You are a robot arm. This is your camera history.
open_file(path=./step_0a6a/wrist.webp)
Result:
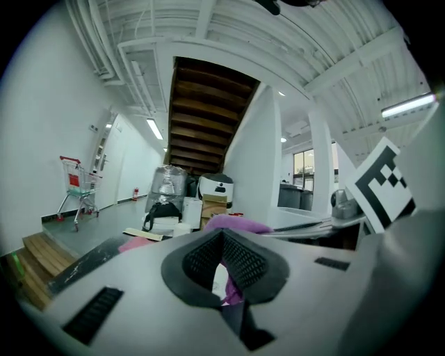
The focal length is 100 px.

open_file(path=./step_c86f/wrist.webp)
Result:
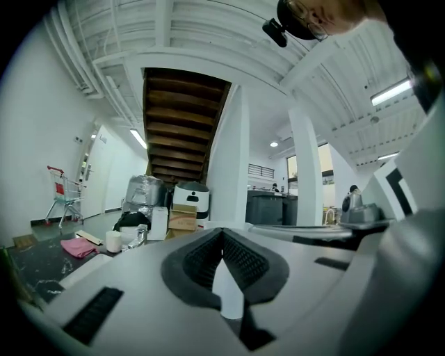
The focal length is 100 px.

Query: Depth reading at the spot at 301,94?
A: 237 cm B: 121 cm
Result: B
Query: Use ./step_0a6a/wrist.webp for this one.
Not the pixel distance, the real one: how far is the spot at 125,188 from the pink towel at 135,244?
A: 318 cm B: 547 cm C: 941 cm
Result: A
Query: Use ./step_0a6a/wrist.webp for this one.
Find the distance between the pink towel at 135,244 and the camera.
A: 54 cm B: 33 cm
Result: B
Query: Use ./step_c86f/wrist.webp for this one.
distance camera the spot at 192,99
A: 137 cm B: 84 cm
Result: A
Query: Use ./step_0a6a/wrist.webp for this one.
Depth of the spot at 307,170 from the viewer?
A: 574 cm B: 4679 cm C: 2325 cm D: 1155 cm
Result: A
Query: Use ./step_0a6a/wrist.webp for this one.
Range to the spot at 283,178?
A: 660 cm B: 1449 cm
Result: A
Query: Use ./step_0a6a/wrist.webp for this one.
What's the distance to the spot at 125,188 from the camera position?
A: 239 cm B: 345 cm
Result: A
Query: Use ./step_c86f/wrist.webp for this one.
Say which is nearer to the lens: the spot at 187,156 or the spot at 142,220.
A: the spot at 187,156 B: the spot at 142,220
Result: B
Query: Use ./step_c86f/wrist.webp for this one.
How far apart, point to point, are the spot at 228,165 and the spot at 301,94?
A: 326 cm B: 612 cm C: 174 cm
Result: C
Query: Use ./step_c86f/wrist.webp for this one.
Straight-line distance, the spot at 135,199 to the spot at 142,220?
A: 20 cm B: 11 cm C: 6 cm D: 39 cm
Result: D
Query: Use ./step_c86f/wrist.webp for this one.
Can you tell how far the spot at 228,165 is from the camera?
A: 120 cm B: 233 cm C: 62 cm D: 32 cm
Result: A
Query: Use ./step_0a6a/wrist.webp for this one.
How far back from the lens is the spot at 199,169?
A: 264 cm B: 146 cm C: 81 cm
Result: A
